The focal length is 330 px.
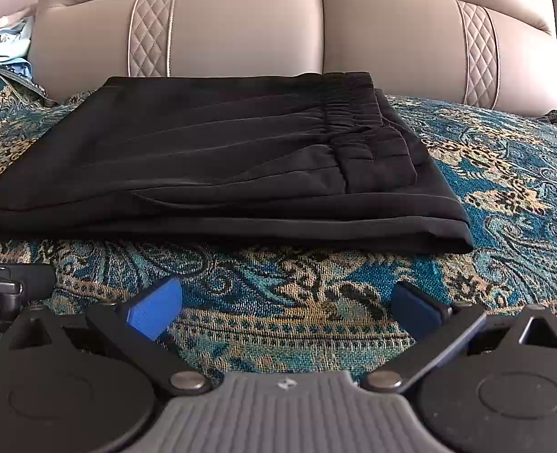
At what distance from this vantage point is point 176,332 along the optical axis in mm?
138

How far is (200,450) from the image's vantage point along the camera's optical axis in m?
0.042

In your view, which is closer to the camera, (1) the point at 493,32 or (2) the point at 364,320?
(2) the point at 364,320

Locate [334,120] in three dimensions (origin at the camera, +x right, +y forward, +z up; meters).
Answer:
(0.040, 0.234, 0.077)

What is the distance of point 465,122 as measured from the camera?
1.118ft

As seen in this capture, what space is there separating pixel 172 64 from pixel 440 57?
524mm

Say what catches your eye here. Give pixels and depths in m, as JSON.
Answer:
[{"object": "beige padded headboard", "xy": [318, 26], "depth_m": 0.565}]

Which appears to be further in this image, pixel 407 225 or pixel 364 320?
pixel 407 225

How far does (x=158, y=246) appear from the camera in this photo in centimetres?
17.4

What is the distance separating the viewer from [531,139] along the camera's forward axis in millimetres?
319

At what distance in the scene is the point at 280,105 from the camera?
0.876 feet

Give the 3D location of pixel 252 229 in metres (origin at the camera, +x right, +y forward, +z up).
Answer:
(-0.013, 0.169, -0.002)

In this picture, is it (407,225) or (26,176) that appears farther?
(26,176)

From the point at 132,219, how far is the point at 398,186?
0.147 meters

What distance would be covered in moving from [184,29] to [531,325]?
2.156 ft

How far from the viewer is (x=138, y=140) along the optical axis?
0.763 ft

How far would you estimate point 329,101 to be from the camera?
0.843ft

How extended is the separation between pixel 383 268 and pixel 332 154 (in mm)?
71
